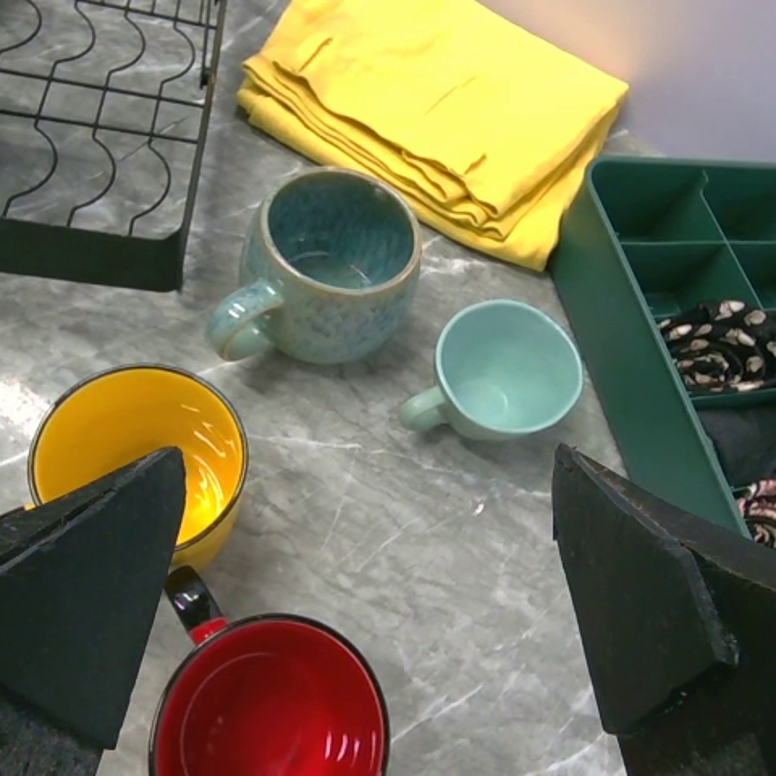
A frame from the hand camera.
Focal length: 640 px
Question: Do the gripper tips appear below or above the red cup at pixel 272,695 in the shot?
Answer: In the shot, the gripper tips are above the red cup at pixel 272,695.

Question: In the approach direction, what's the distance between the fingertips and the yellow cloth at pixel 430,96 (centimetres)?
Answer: The yellow cloth at pixel 430,96: 42.1 centimetres.

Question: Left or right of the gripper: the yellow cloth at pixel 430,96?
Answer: Looks like right.

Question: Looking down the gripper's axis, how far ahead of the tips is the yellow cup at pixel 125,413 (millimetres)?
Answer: The yellow cup at pixel 125,413 is 99 millimetres ahead.

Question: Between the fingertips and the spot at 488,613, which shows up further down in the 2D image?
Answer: In the 2D image, the spot at 488,613 appears further down.

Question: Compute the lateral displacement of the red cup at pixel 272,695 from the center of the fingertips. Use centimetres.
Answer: It comes to 5.1 centimetres to the left.

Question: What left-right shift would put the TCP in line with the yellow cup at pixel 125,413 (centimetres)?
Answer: Roughly 11.9 centimetres to the left for the yellow cup at pixel 125,413.

